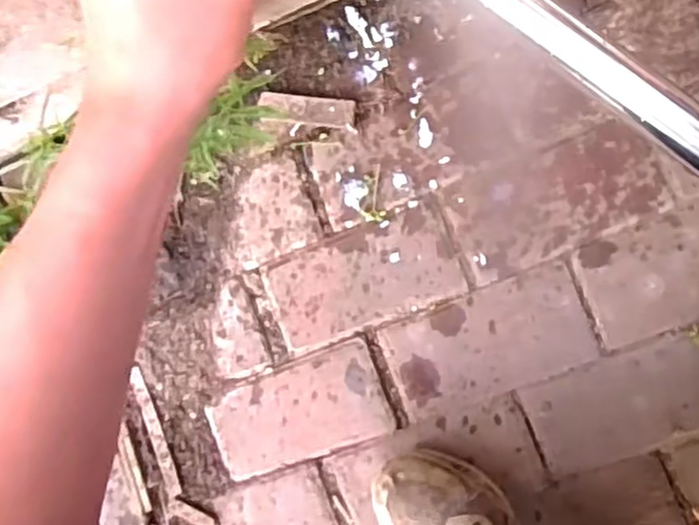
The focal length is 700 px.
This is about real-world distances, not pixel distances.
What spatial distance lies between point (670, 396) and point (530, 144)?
0.27 metres

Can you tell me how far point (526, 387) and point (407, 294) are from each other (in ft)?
0.48

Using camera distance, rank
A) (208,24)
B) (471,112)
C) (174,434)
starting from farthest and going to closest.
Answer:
(174,434) > (471,112) > (208,24)

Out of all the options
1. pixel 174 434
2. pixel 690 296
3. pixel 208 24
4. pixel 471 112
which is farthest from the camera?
pixel 174 434

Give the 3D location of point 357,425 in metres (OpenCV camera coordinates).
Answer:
(0.012, 0.160, 0.720)

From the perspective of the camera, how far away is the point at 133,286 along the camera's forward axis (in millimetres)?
321

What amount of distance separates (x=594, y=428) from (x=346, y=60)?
43.1 cm

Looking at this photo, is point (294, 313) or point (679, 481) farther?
point (294, 313)

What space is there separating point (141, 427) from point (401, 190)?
38.2 centimetres

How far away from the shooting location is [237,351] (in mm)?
760

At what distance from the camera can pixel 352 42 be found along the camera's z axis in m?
0.68

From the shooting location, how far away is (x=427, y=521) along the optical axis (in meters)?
0.64

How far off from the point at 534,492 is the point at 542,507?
16 millimetres

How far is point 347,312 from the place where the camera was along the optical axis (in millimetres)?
713

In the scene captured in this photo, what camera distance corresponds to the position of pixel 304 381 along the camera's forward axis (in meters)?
0.74

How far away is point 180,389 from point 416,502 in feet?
0.96

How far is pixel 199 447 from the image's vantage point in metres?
0.80

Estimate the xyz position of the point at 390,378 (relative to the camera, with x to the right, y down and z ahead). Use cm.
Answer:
(4.4, 11.3, 70.6)

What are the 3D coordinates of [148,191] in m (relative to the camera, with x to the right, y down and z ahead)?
(-0.080, -0.030, 0.301)

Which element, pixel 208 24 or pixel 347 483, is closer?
pixel 208 24

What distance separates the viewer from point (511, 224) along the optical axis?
65.3 cm

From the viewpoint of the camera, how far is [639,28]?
59.1 cm

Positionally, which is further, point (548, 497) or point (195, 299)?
point (195, 299)
